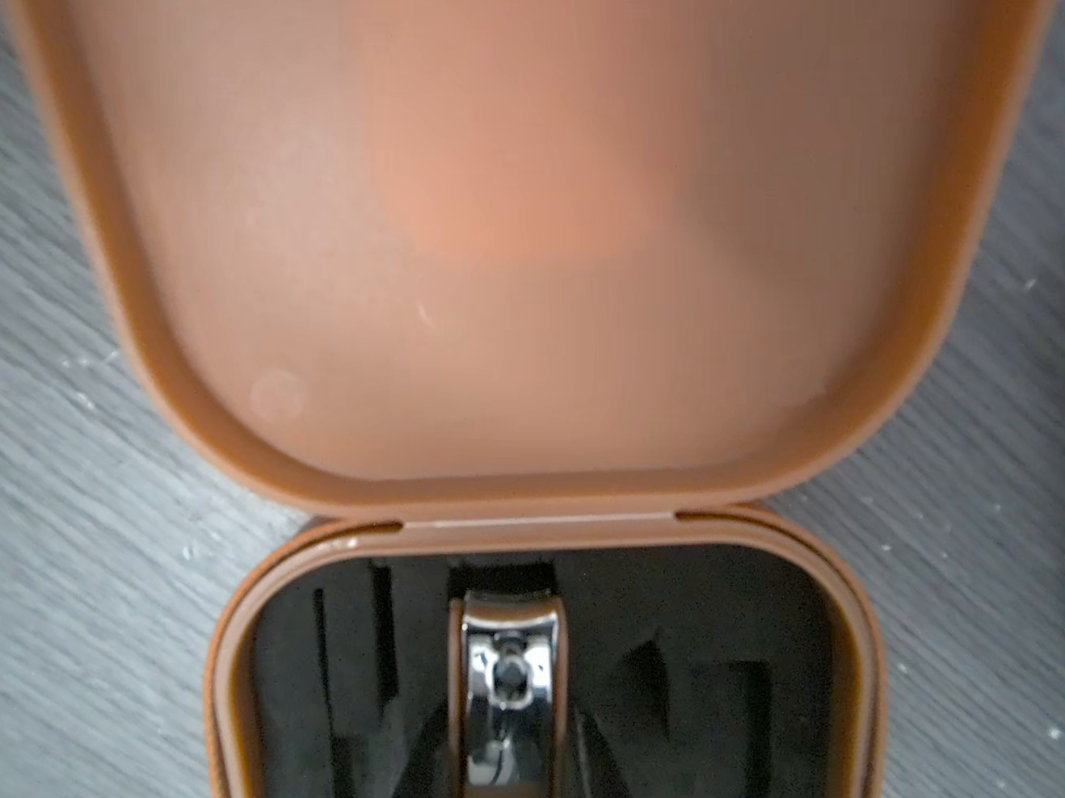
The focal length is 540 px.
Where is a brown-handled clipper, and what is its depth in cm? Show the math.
Location: (509, 633)
Endpoints: (451, 751), (561, 751)
Span in the image = 561 - 451 = 110 px
Real span ~ 1.6 cm
Depth = focal length * real span / span in the image = 540 * 1.6 / 110 = 7.9 cm
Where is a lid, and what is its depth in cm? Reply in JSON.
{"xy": [531, 226], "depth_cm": 7.3}
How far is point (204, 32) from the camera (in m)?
0.064
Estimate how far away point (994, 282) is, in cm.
9.2
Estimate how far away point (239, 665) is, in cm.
8.2
